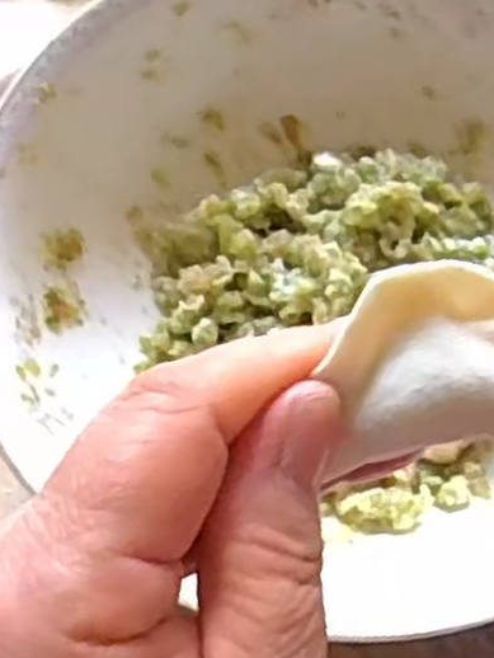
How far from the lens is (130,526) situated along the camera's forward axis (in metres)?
0.143

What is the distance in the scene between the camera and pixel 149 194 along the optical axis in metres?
0.343

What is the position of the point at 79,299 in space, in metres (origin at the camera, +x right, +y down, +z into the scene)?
(-0.053, -0.009, 0.317)

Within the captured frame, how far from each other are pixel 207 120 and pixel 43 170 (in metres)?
0.067

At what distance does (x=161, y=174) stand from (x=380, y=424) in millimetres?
197

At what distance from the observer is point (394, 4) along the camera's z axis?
335mm

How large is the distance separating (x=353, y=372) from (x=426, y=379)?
12 millimetres

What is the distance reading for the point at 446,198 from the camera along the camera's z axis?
328 millimetres

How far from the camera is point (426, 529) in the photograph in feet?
0.945

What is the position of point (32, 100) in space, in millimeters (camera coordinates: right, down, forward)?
(-64, -69, 303)

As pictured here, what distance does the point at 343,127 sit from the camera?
0.356m

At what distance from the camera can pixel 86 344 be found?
1.022ft

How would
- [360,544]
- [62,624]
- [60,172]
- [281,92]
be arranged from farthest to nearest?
[281,92]
[60,172]
[360,544]
[62,624]

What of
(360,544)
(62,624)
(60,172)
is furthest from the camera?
(60,172)

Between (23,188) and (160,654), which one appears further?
(23,188)

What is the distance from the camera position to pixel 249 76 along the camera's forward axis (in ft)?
1.136

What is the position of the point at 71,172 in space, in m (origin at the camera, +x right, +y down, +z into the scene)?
(-0.055, -0.050, 0.319)

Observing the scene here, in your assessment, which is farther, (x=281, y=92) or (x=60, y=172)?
(x=281, y=92)

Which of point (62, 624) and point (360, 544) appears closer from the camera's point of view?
point (62, 624)

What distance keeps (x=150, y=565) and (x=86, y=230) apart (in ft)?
0.644

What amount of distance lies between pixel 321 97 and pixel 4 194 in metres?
0.121

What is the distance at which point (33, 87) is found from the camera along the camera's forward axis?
302mm

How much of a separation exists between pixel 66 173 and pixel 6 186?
2.6cm
